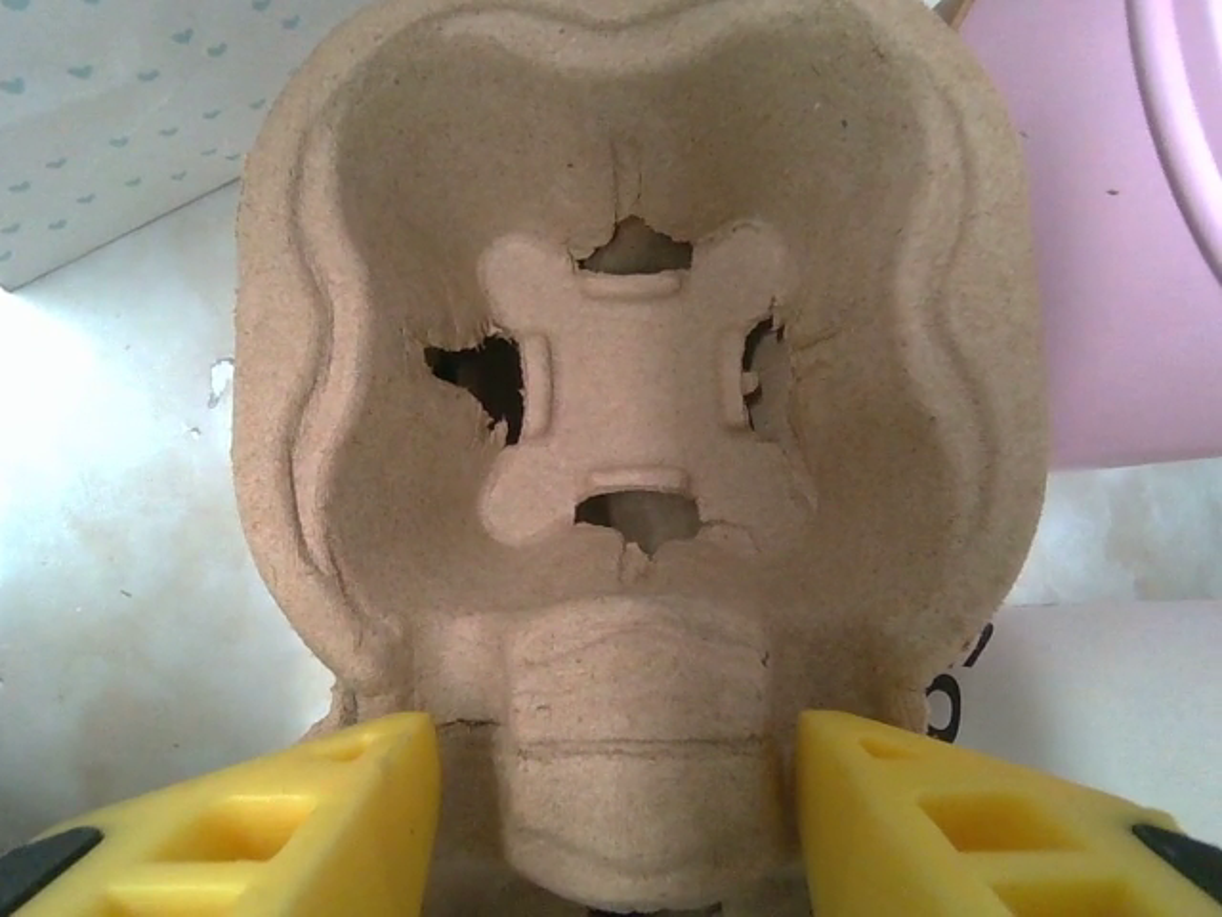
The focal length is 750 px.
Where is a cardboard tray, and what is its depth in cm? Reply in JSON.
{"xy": [650, 383], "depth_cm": 13.4}
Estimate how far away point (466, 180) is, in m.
0.120
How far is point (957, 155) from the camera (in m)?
0.093
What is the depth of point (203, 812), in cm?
6.9
